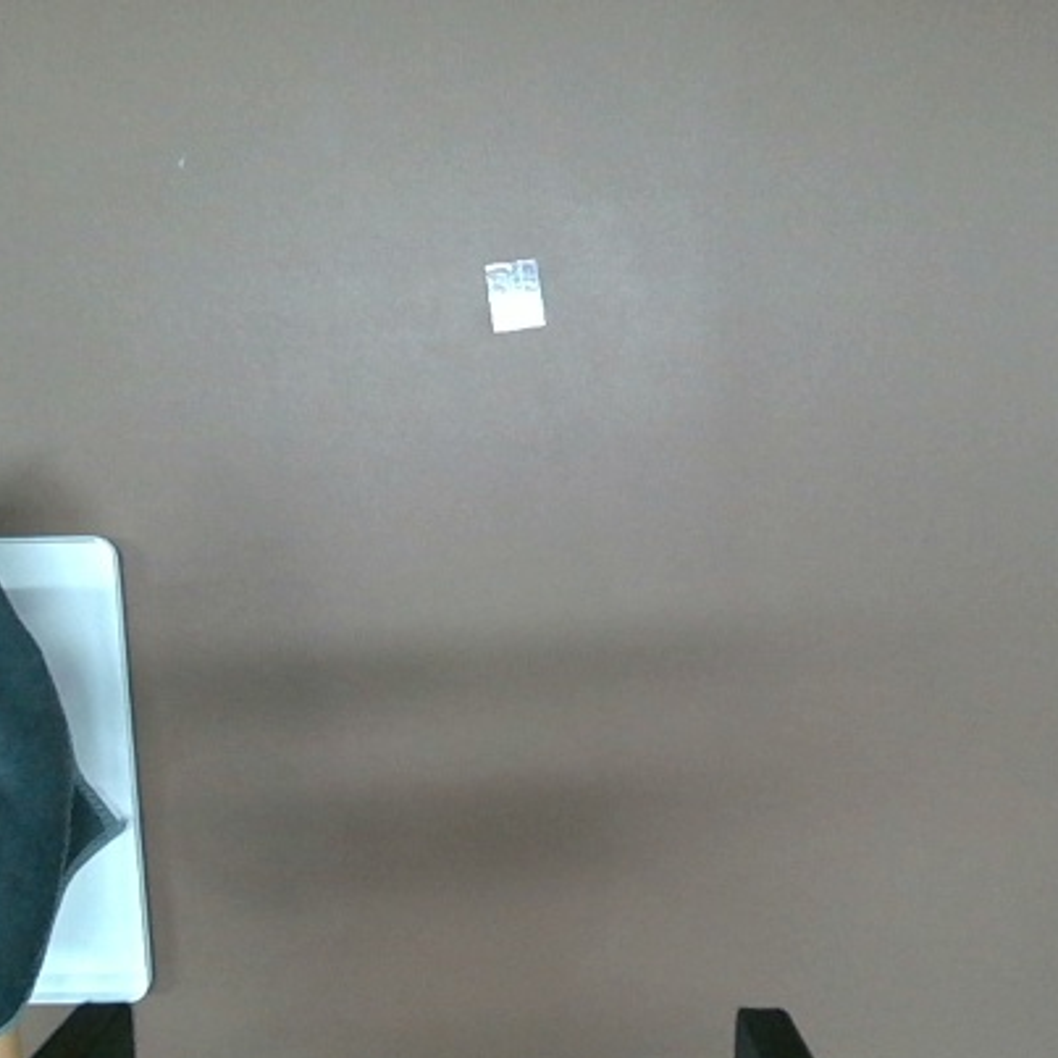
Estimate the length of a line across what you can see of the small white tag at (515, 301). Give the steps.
True span ≈ 3.0 cm
Opposite edges: (510, 263), (519, 328)
Span in pixels = √((519 - 510)² + (328 - 263)²) = 66 px
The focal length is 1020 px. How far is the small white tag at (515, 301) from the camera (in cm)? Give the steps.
Distance from the camera = focal length × true span / span in pixels = 1020 × 3.0 / 66 = 46.4 cm
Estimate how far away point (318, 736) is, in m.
0.506
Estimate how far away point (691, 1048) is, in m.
0.540
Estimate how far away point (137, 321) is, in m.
0.468
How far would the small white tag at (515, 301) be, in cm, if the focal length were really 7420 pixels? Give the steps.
Distance from the camera = focal length × true span / span in pixels = 7420 × 3.0 / 66 = 337.3 cm
